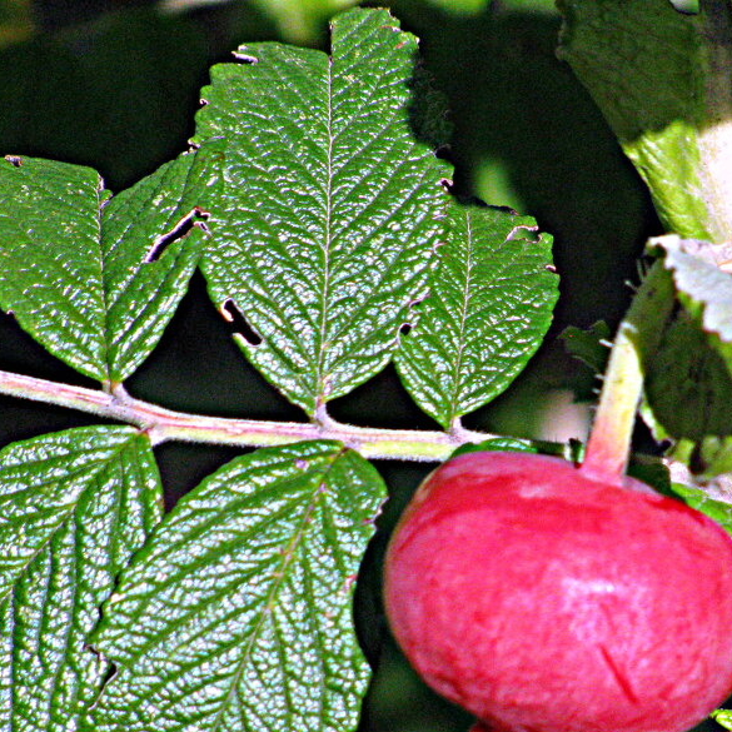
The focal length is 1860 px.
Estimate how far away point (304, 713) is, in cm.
13.0
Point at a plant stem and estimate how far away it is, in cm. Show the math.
Location: (627, 376)
Edge pixels: (596, 477), (660, 263)
Size in the image = sqrt((660 - 596)^2 + (477 - 263)^2) = 223 px
True size: about 1.4 cm
Depth = focal length * true size / size in the image = 1860 * 1.4 / 223 = 11.7 cm
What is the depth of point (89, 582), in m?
0.133
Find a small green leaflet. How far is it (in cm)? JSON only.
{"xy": [227, 671], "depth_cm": 13.0}
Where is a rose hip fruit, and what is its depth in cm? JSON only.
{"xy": [567, 602], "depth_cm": 11.3}
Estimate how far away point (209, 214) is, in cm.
13.7
